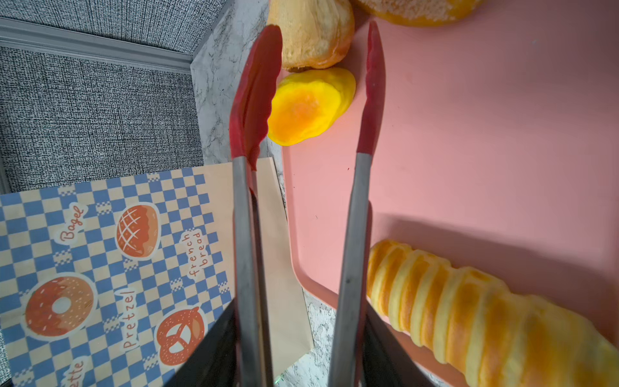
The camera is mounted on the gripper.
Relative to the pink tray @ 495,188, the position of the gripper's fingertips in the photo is lower.
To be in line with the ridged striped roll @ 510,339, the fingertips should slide 111 mm right.
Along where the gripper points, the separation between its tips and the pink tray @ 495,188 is 60 mm.
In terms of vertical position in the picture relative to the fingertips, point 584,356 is further down.
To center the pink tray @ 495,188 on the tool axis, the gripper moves 127 mm right and 24 mm up.
